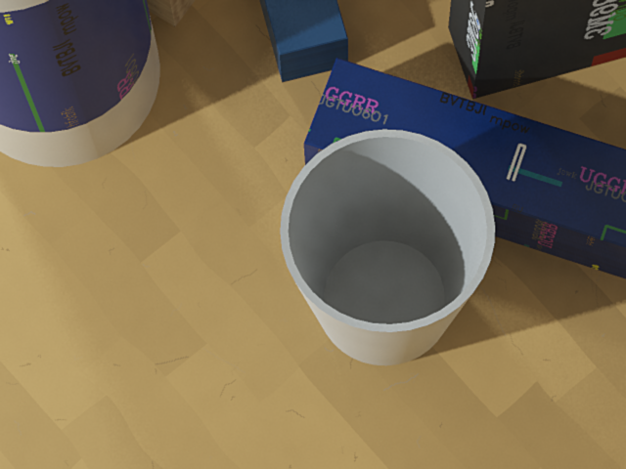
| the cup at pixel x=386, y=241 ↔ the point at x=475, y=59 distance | 9 centimeters |
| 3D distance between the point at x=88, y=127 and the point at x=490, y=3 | 18 centimeters |
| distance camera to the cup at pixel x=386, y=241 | 84 centimeters |
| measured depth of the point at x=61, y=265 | 84 centimeters |
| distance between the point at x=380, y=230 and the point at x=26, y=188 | 15 centimeters |
